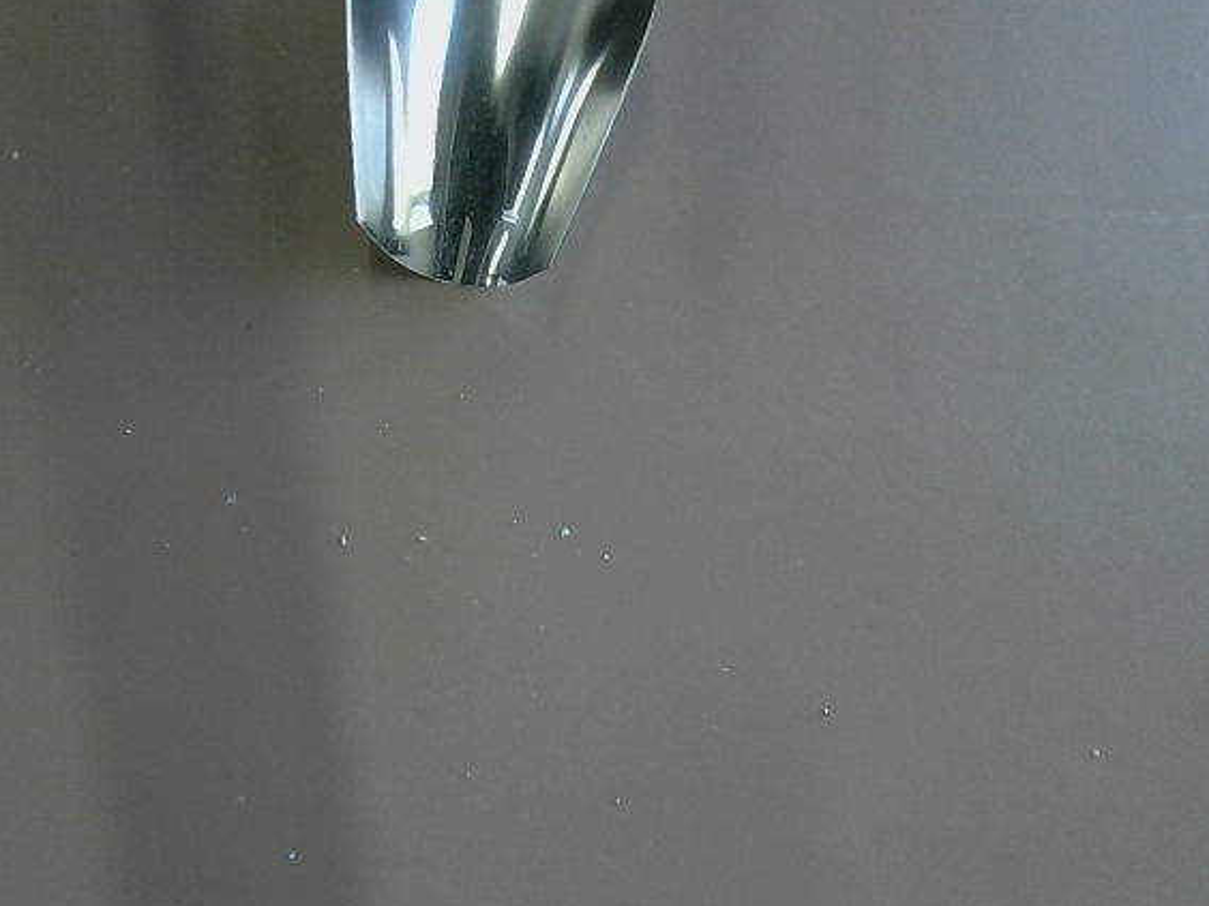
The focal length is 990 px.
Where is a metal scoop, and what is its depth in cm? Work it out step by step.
Position in the image: (491, 48)
Endpoints: (352, 113), (616, 113)
Size in the image = 616 - 352 = 264 px
Physical size: about 8.5 cm
Depth = focal length * physical size / size in the image = 990 * 8.5 / 264 = 31.9 cm
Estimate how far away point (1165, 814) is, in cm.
38.8
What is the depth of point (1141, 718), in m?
0.38
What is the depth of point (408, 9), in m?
0.31
